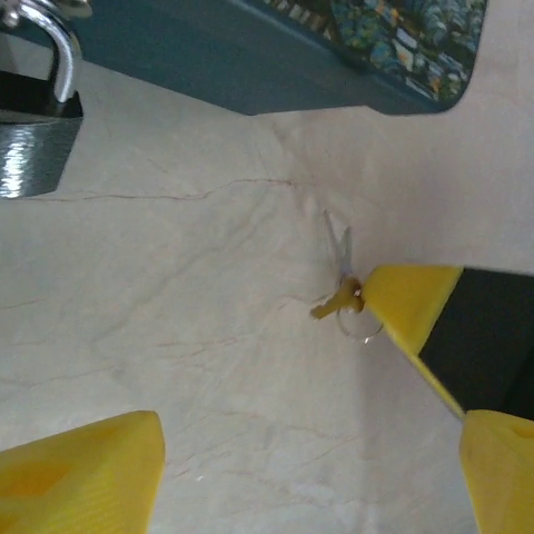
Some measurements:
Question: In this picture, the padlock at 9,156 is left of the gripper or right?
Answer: left

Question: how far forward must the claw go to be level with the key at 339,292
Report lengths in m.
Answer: 0.107 m

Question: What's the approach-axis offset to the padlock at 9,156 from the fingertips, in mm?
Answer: 21 mm

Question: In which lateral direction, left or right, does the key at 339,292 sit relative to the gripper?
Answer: right

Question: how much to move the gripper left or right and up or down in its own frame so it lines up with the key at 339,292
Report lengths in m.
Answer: right by 0.014 m, then down by 0.025 m

